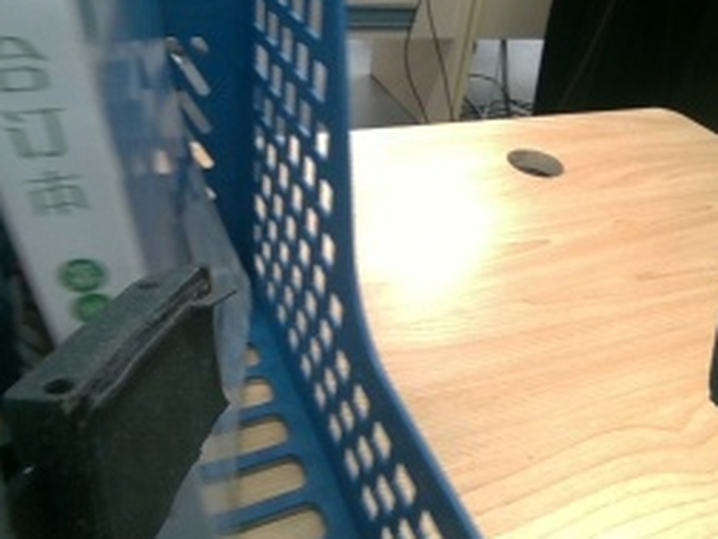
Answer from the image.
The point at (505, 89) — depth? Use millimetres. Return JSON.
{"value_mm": 1961}
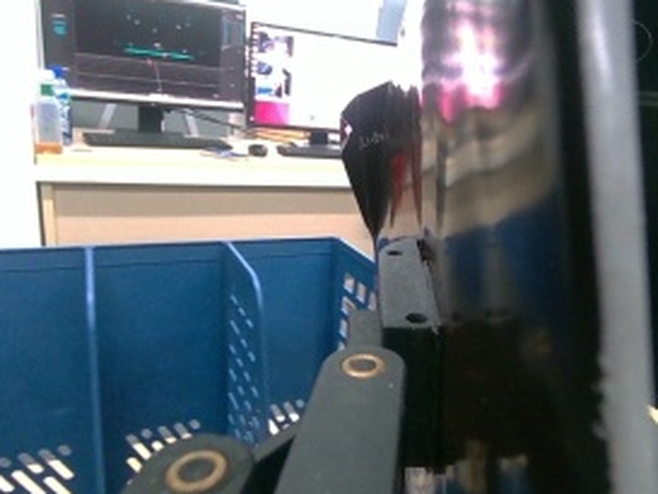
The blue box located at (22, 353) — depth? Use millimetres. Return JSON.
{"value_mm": 329}
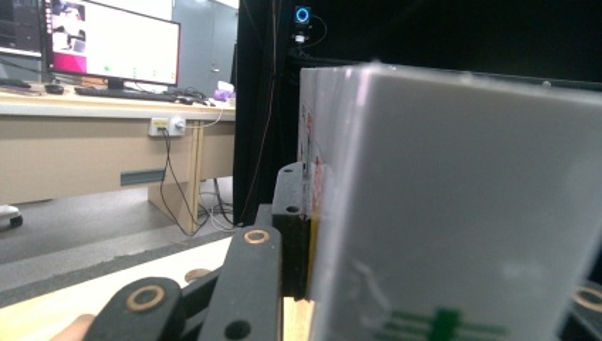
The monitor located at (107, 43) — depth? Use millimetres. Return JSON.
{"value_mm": 1556}
